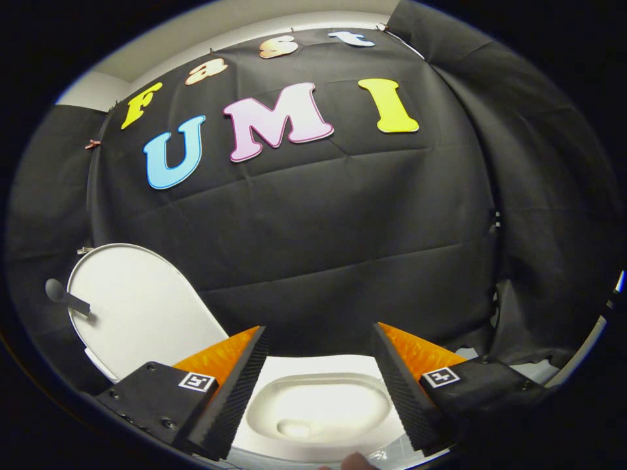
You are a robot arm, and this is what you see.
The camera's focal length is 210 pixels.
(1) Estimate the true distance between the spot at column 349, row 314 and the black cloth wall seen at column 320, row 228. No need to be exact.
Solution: ~14 in.
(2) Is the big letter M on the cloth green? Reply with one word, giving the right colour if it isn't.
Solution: Pink
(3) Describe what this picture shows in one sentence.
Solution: A fisheye view shows a gripper with two black and orange fingers in front of a white fixture with an oval basin and a raised white lid, with a black cloth behind it bearing colourful letters that spell "Fast UMI".
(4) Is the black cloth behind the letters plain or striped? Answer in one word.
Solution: Plain
